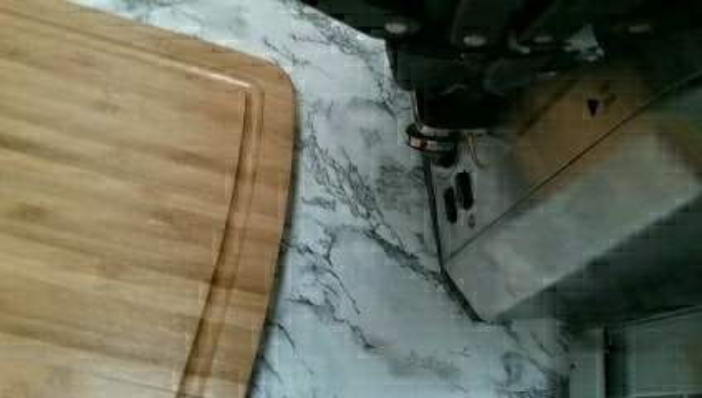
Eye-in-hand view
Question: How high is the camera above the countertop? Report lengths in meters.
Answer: 0.243

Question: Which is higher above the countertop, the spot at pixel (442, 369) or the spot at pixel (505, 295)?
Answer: spot at pixel (505, 295)

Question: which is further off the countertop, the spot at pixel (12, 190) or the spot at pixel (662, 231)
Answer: spot at pixel (662, 231)

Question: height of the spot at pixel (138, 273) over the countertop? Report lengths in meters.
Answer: 0.018

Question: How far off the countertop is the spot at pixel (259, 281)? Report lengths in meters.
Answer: 0.018

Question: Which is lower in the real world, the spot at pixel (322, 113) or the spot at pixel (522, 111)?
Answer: spot at pixel (322, 113)

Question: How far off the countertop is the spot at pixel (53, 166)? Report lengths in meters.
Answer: 0.018

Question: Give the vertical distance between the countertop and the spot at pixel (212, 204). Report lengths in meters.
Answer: 0.018

